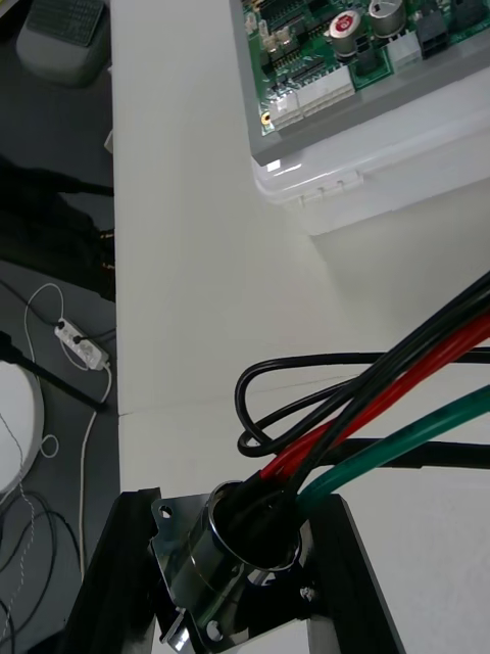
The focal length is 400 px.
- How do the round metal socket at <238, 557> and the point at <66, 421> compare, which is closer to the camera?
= round metal socket at <238, 557>
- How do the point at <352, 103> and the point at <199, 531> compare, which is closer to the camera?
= point at <199, 531>
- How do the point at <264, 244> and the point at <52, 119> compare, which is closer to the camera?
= point at <264, 244>
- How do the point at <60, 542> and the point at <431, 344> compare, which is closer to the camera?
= point at <431, 344>
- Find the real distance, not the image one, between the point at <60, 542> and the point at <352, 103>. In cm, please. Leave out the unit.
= 159.7
